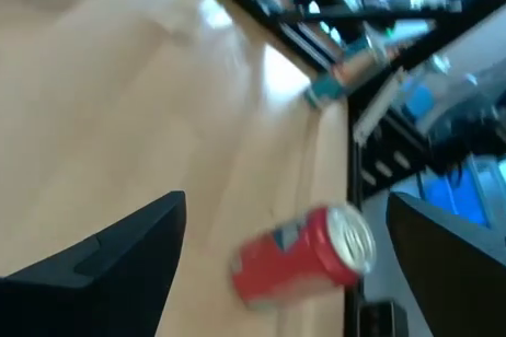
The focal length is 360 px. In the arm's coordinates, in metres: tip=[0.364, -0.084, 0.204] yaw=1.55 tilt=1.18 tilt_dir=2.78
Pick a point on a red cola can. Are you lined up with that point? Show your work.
Red cola can: at (311, 256)
Going straight down, the gripper lands at: (71, 333)
Gap right in the picture ≈ 0.123 m
Gap up in the picture ≈ 0.051 m
Picture right, in the arm's axes = (cos(yaw), sin(yaw)) = (cos(1.55), sin(1.55)) = (0.021, 1.000)
Picture up, in the arm's axes = (-sin(yaw), cos(yaw)) = (-1.000, 0.021)
Move = gap right × picture right + gap up × picture up = 0.123 × (0.021, 1.000) + 0.051 × (-1.000, 0.021) = (-0.048, 0.124) m
Target = tip + move = (0.364, -0.084) + (-0.048, 0.124) = (0.316, 0.040) m
Distance to move = √((-0.048)² + 0.124²) = 0.133 m
Lined up (within 0.02 m)? 0.133 ≥ 0.02, so no
